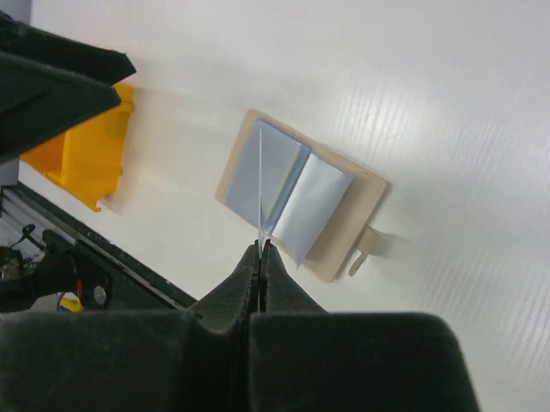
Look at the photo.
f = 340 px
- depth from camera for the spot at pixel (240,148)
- Approx. 35.0 cm
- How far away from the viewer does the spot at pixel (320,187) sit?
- Approx. 29.9 cm
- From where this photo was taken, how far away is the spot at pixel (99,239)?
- Approx. 50.6 cm
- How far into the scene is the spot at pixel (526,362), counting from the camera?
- Approx. 23.2 cm
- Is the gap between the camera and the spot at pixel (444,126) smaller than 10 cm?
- No
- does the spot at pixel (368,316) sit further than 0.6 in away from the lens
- Yes
